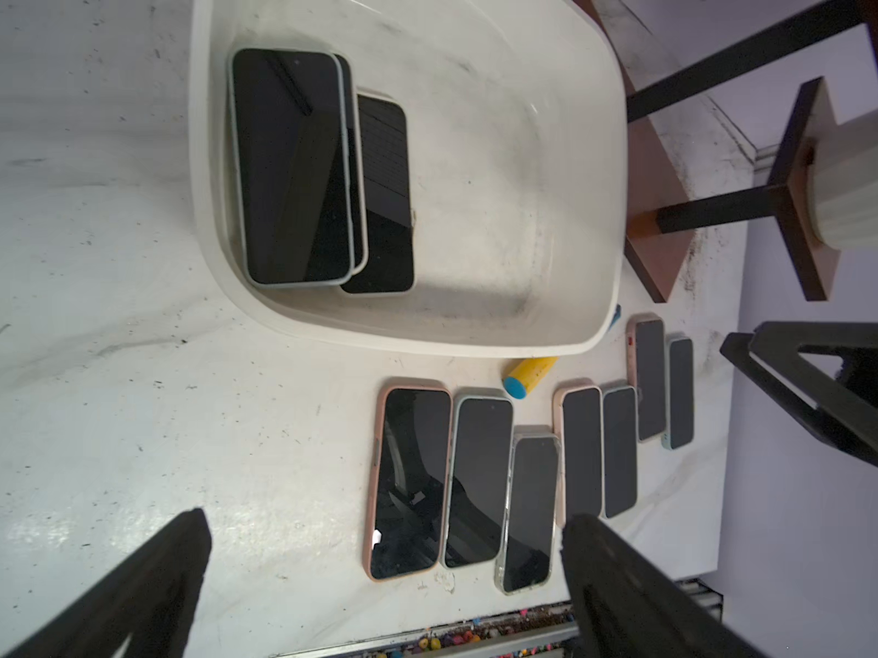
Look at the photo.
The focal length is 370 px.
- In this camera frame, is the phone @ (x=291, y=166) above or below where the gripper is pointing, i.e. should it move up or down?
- up
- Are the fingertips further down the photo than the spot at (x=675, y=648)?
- no
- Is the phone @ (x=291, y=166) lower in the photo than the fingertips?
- no
